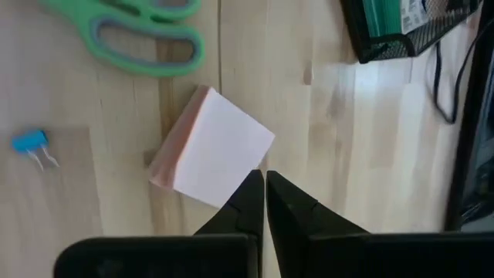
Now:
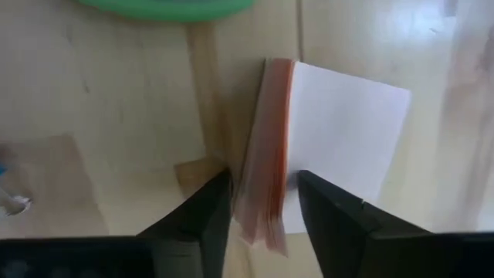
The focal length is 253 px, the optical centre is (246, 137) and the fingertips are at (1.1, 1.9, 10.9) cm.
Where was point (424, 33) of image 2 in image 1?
[292, 92]
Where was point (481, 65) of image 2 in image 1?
[329, 113]
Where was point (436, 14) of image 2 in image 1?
[298, 82]
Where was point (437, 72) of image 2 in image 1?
[302, 114]
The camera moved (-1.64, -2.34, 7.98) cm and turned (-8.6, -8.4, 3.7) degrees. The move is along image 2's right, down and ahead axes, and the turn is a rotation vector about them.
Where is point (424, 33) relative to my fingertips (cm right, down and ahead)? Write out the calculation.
Same point in image 1: (292, 92)
Lens distortion: small
Without the rotation = (292, 92) rotated by (8.6, 8.4, -3.7) degrees = (330, 44)
Parallax in x = 330 - 424 = -94 px
Pixels from centre = 330 - 246 = 84 px
Depth = (focal length * move right - pixels from centre * move ahead) / parallax = (253 * (-1.64) - 84 * 7.98) / (-94) = (-414.92 - 670.32) / (-94) = -1085.24 / (-94) = 11.5 cm
Right of the camera: about 8.3 cm
Down from the camera: about -4.8 cm
Offset = (right, down, depth) - fingertips = (8.3, -4.8, 11.5) - (1.1, 1.9, 10.9) = (7.2, -6.7, 0.6) cm
Between the fingers? no
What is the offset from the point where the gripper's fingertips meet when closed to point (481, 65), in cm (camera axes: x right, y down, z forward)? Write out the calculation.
Same point in image 1: (329, 113)
Lens distortion: small
Without the rotation = (329, 113) rotated by (8.6, 8.4, -3.7) degrees = (372, 64)
Parallax in x = 372 - 481 = -109 px
Pixels from centre = 372 - 246 = 126 px
Depth = (focal length * move right - pixels from centre * move ahead) / parallax = (253 * (-1.64) - 126 * 7.98) / (-109) = (-414.92 - 1005.48) / (-109) = -1420.4 / (-109) = 13.0 cm
Right of the camera: about 12.3 cm
Down from the camera: about -3.8 cm
Offset = (right, down, depth) - fingertips = (12.3, -3.8, 13.0) - (1.1, 1.9, 10.9) = (11.2, -5.7, 2.1) cm
Between the fingers? no
